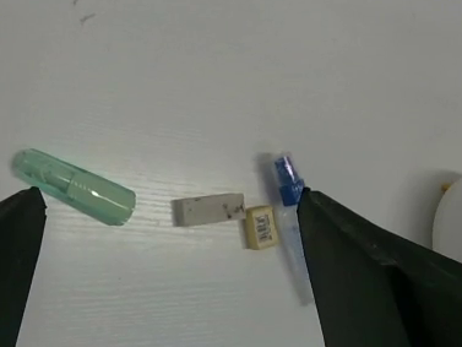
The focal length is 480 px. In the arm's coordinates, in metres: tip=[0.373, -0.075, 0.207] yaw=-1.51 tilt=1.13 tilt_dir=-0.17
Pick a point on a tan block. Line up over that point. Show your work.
Tan block: at (205, 210)
Going straight down, the gripper lands at: (48, 224)
Offset right in the image ≈ 0.118 m
Offset up in the image ≈ 0.012 m
Image right, in the arm's axes = (cos(yaw), sin(yaw)) = (cos(-1.51), sin(-1.51)) = (0.061, -0.998)
Image up, in the arm's axes = (-sin(yaw), cos(yaw)) = (0.998, 0.061)
Move = offset right × image right + offset up × image up = 0.118 × (0.061, -0.998) + 0.012 × (0.998, 0.061) = (0.019, -0.117) m
New position = tip + move = (0.373, -0.075) + (0.019, -0.117) = (0.392, -0.192) m
Length of the move = √(0.019² + (-0.117)²) = 0.119 m
Lined up already (within 0.02 m)? 0.119 ≥ 0.02, so no
